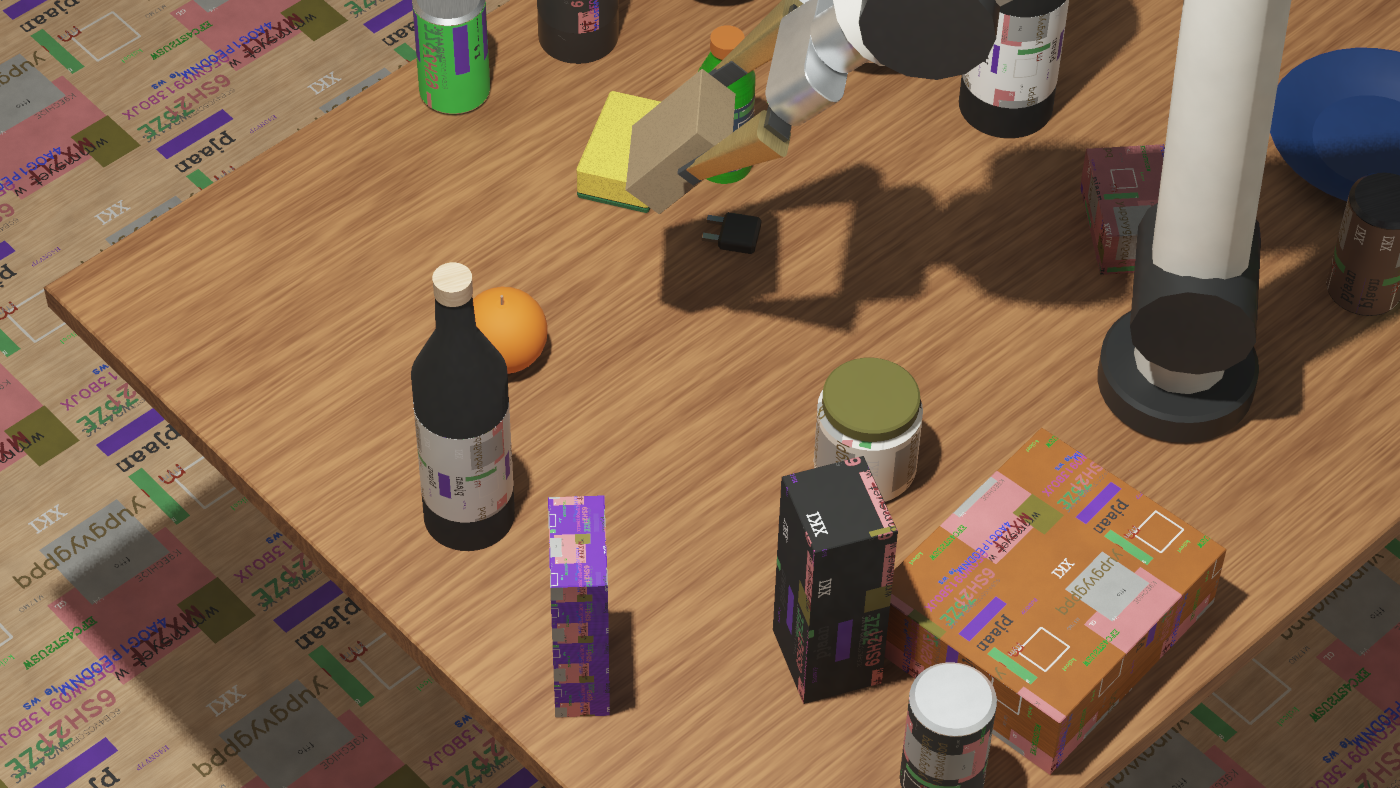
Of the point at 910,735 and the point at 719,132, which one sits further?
the point at 719,132

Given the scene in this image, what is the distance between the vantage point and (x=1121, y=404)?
2.668 metres

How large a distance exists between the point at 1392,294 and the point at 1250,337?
23.8 cm

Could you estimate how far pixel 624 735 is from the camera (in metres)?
2.480

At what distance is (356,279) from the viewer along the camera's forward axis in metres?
2.774

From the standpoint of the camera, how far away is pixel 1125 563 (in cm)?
249.9

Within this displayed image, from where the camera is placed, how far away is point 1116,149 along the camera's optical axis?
2816mm

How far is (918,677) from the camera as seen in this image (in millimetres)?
2375

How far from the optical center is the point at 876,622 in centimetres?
244.2

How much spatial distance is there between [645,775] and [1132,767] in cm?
108.5

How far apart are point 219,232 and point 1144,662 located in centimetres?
91.5

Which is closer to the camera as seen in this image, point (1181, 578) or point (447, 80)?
point (1181, 578)

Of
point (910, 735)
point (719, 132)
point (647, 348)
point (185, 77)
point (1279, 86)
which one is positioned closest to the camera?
point (910, 735)

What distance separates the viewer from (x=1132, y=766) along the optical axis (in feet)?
11.181

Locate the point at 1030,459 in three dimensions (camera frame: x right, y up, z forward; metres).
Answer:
(0.270, -0.054, 2.564)

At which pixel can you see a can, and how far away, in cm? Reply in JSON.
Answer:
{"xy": [948, 728], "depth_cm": 234.5}

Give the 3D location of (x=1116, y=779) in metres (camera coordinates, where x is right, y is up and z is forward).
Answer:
(0.451, -0.417, 3.397)

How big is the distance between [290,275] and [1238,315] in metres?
0.832
